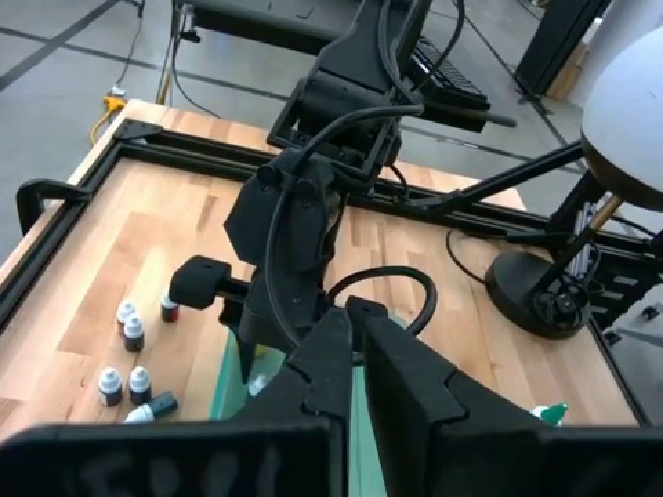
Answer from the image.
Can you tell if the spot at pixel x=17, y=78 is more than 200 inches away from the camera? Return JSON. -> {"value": false}
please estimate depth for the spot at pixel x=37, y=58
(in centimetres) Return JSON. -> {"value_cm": 245.1}
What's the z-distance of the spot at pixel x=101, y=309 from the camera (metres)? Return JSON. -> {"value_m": 0.471}
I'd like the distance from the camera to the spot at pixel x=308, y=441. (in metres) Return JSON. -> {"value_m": 0.035}
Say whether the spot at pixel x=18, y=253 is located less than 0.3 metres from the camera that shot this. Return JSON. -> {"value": false}
